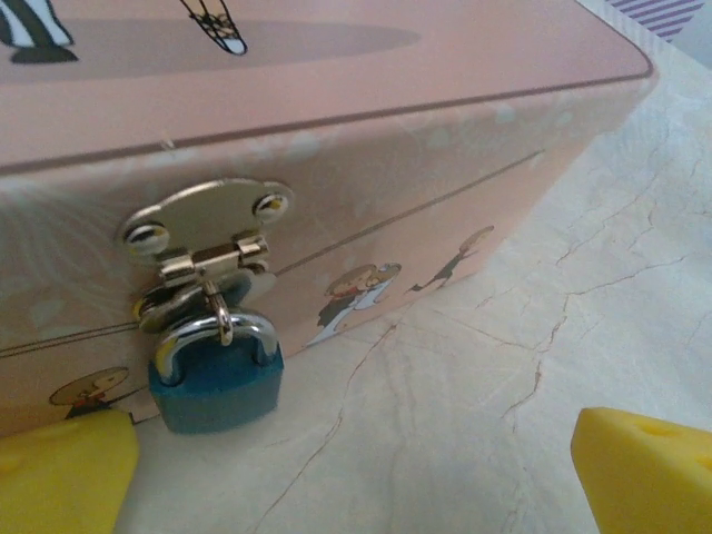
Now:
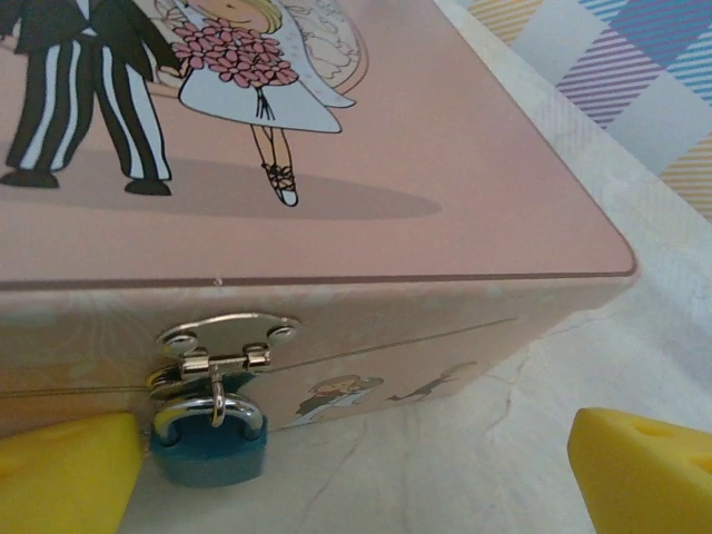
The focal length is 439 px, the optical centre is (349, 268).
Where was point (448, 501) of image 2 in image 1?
[452, 508]
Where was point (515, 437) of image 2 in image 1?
[547, 420]
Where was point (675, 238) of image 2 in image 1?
out of view
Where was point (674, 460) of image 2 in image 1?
on the gripper
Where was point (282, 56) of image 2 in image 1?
out of view
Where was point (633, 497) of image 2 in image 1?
on the gripper
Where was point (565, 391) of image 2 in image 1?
[617, 357]
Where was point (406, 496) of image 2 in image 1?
[393, 505]
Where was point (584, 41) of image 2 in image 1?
out of view
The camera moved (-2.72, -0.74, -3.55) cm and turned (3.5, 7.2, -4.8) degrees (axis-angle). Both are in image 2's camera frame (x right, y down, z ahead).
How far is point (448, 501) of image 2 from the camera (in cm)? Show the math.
Same point in image 1: (452, 508)
Lens distortion: small
Without the rotation = (452, 508) rotated by (-3.5, -7.2, 4.8) degrees = (376, 545)
Parallax in x = 376 - 448 = -72 px
Pixels from centre = 376 - 349 = 27 px
Depth = (focal length * move right - pixels from centre * move ahead) / parallax = (439 * (-2.72) - 27 * (-3.55)) / (-72) = (-1194.08 - (-95.85)) / (-72) = -1098.23 / (-72) = 15.3 cm
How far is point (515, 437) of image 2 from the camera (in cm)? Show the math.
Same point in image 1: (547, 420)
Lens distortion: small
Without the rotation = (547, 420) rotated by (-3.5, -7.2, 4.8) degrees = (474, 457)
Parallax in x = 474 - 515 = -41 px
Pixels from centre = 474 - 349 = 125 px
Depth = (focal length * move right - pixels from centre * move ahead) / parallax = (439 * (-2.72) - 125 * (-3.55)) / (-41) = (-1194.08 - (-443.75)) / (-41) = -750.33 / (-41) = 18.3 cm
